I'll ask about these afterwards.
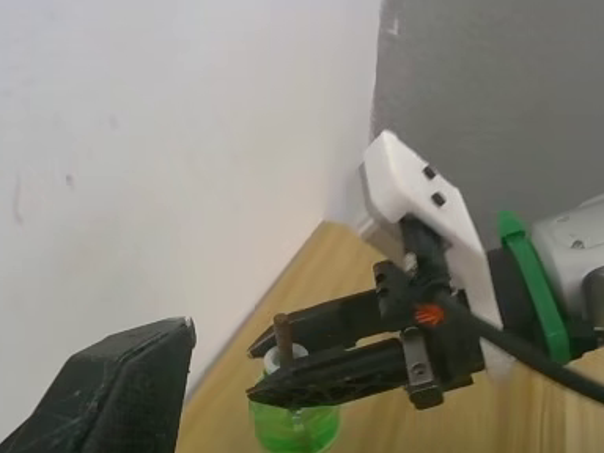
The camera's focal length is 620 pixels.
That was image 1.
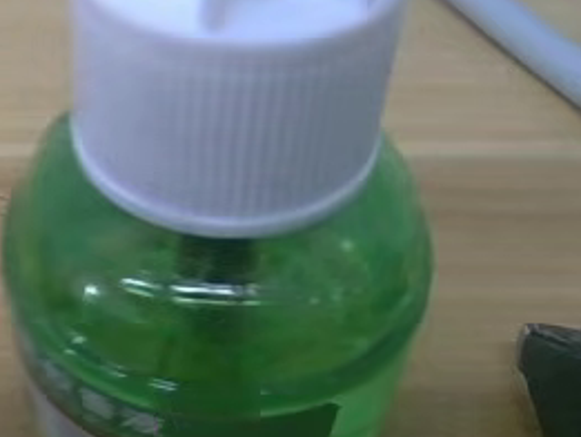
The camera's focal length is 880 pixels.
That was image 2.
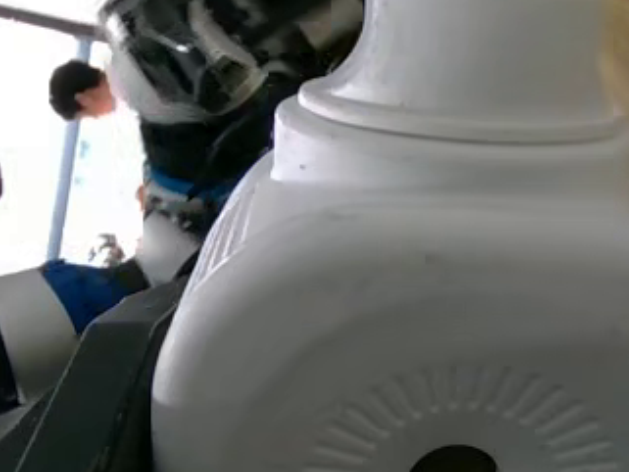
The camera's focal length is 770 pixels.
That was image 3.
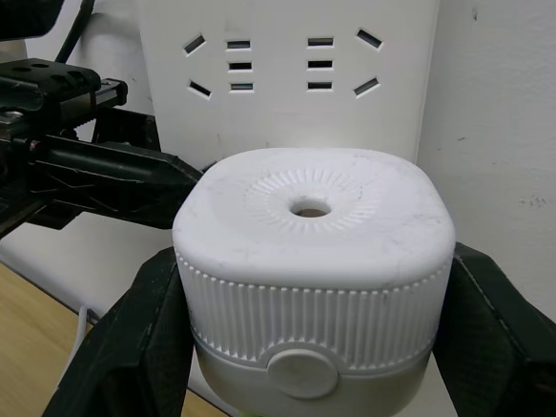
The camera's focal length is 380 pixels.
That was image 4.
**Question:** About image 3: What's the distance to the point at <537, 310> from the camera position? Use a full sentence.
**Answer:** The point at <537, 310> lies at roughly 6 cm from the camera.

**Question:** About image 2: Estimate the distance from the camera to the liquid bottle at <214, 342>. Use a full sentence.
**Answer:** The camera sees the liquid bottle at <214, 342> at a depth of 8 cm.

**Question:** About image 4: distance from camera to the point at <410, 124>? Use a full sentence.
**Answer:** In camera coordinates, the point at <410, 124> has a depth of 11 cm.

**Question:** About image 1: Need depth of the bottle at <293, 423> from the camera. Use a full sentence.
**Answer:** The camera sees the bottle at <293, 423> at a depth of 34 cm.

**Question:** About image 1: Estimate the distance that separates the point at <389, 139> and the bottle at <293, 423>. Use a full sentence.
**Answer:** The Euclidean distance from the point at <389, 139> to the bottle at <293, 423> measures 18 cm.

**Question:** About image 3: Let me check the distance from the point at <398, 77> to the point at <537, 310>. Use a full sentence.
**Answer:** The real-world distance between the point at <398, 77> and the point at <537, 310> is approximately 2 cm.

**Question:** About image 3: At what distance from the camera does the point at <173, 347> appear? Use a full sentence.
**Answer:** The image puts the point at <173, 347> at a depth of 7 cm.

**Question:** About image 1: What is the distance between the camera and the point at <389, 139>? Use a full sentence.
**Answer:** Along the camera's viewing axis, the point at <389, 139> is 23 cm out.

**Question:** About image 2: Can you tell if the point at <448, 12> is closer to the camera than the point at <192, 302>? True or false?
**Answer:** false

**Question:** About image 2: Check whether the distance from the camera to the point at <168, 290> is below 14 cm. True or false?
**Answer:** true

